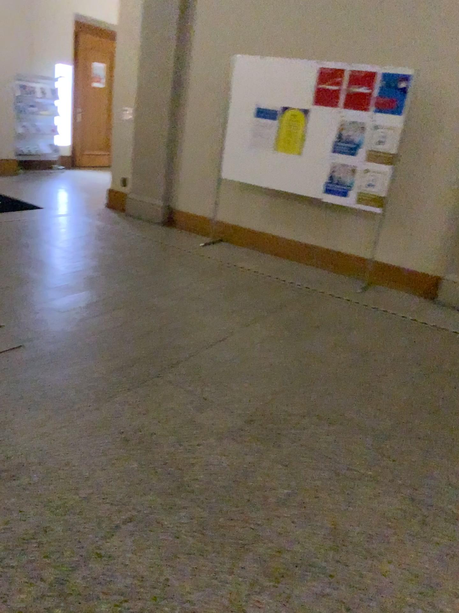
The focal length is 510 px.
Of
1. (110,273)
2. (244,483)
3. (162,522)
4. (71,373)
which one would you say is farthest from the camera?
(110,273)

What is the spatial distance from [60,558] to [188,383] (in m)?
1.27

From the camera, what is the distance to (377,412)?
9.12ft

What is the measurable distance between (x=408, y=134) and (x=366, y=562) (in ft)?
12.9

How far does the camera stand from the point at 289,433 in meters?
2.47

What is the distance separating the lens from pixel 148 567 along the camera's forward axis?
5.40 ft

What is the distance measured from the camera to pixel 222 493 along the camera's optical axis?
201cm

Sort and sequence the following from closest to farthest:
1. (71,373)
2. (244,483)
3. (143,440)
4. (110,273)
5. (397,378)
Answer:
(244,483)
(143,440)
(71,373)
(397,378)
(110,273)

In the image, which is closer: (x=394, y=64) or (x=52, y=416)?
(x=52, y=416)

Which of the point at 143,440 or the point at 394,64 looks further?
the point at 394,64

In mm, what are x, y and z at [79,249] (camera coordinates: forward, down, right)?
(4957, -496, -1466)

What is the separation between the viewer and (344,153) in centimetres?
470

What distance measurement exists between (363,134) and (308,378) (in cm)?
262

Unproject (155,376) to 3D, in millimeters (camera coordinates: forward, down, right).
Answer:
(2834, 426, -410)

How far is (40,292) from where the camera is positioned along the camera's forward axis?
12.4ft

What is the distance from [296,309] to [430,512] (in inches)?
89.2

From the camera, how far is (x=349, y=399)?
2.87 meters

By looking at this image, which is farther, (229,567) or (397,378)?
(397,378)

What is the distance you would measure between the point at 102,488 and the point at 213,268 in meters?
3.23

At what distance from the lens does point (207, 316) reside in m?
3.77

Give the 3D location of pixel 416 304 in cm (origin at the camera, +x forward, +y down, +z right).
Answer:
(467, 4, 173)

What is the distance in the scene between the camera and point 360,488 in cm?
215

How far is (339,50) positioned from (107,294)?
3.16 m
